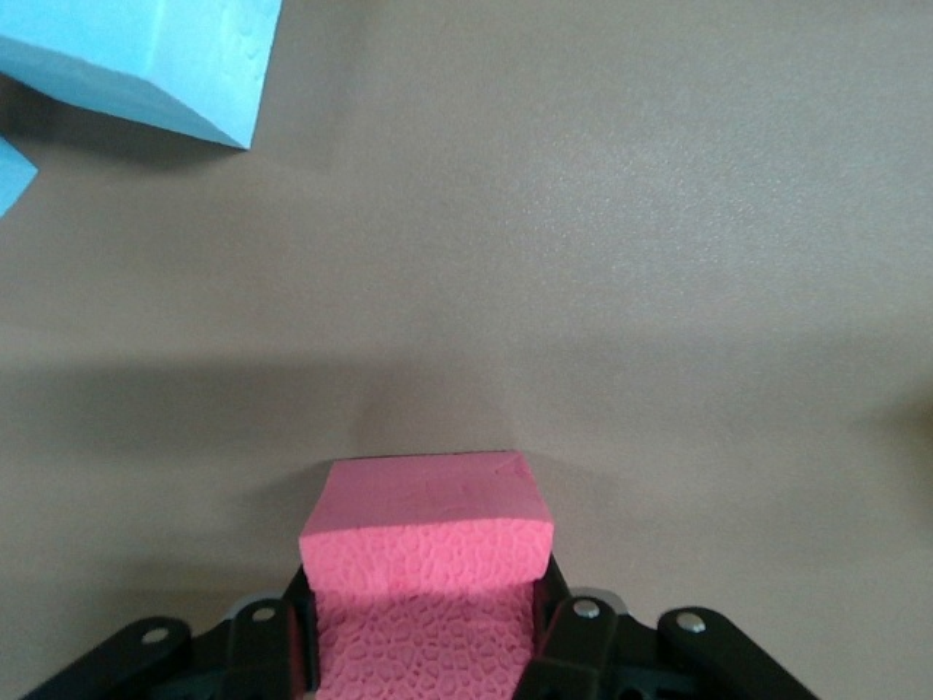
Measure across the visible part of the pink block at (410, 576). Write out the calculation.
Real size: about 5.3 cm
Edge pixels: (308, 576), (541, 576)
Size in pixels = 541 - 308 = 233 px
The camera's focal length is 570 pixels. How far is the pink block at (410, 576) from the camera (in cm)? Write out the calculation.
Distance from the camera = focal length * real size / size in pixels = 570 * 5.3 / 233 = 13.0 cm
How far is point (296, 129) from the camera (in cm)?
17.4
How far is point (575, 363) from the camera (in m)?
0.183
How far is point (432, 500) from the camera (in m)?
0.137
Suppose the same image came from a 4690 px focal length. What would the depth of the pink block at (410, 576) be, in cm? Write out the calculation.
Distance from the camera = focal length * real size / size in pixels = 4690 * 5.3 / 233 = 106.7 cm
